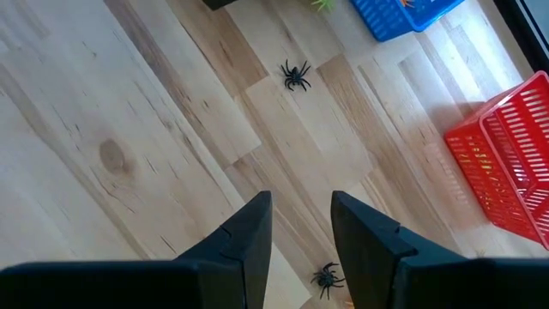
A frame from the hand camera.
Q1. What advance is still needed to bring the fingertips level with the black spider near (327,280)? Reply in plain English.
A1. Projected onto the approach axis, the distance from the fingertips to the black spider near (327,280) comes to 4.3 inches.

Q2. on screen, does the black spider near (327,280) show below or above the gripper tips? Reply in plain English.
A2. The black spider near (327,280) appears below the gripper tips in the picture.

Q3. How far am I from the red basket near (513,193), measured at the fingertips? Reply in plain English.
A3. The distance separating the red basket near (513,193) from the fingertips is 10.9 inches.

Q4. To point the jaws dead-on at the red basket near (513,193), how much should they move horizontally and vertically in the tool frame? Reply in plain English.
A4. Aligning the claw with the red basket near (513,193) in the end effector's frame takes 8.7 inches right and 3.0 inches down.

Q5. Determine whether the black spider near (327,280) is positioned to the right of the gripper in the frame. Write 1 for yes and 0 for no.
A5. 1

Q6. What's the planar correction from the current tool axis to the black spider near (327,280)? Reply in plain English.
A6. The in-plane displacement from the gripper axis to the black spider near (327,280) amounts to 1.4 inches right and 5.8 inches down.

